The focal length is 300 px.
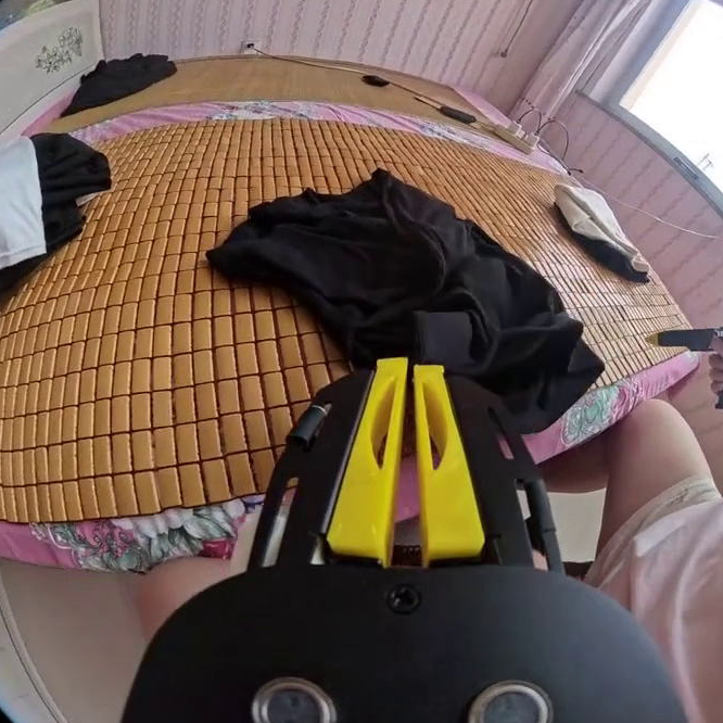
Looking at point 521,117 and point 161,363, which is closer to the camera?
point 161,363

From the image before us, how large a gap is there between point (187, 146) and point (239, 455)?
0.672m

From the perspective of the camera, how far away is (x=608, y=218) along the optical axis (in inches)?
25.76

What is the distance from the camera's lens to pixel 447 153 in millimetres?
732

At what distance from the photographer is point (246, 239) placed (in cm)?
39.1

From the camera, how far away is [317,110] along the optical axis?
0.727 metres

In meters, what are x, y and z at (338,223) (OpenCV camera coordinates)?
(-0.041, -0.208, 0.439)

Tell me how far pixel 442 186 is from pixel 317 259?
407 millimetres

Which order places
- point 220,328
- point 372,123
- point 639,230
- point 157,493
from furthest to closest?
point 639,230 → point 372,123 → point 220,328 → point 157,493

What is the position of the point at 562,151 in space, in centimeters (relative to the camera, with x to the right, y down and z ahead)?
(126.7, -141.7, 143.1)

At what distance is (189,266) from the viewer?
0.370m

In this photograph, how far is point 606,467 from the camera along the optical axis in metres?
0.425

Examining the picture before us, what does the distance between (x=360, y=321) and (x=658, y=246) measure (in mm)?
1778

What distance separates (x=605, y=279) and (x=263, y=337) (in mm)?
780

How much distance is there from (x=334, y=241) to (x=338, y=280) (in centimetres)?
7.5

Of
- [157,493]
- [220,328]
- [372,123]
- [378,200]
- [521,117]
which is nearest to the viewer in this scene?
[157,493]

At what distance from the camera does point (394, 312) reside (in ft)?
1.200

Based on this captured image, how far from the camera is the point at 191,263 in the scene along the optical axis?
1.226ft

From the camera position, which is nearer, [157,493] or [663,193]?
[157,493]

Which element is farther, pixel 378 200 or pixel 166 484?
pixel 378 200

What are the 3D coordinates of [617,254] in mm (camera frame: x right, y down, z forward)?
(670, -293, 595)

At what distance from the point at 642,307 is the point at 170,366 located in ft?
3.296

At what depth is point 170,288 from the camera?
348 millimetres
